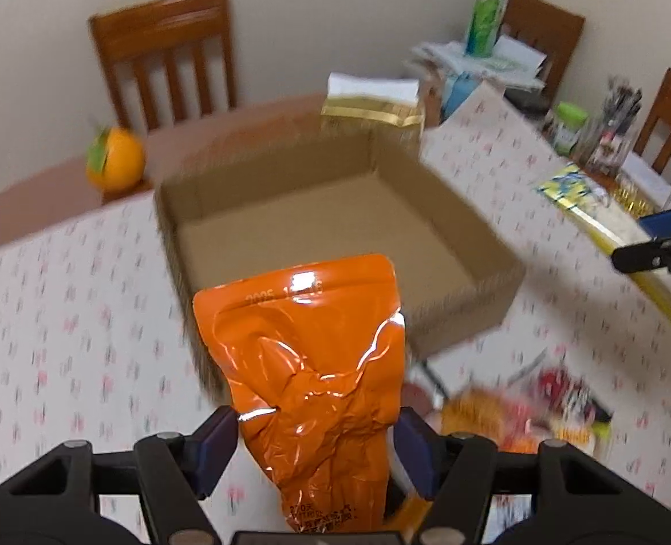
Camera distance of point 271,386? (Unit: centimetres)
13.4
Is there an orange bag in view? Return a boolean.
True
What depth does the camera see point 260,329 at? (Unit: centimetres)
13.9
What's the range from the camera to the table at 53,331? (Unit: centimetres)
35.2
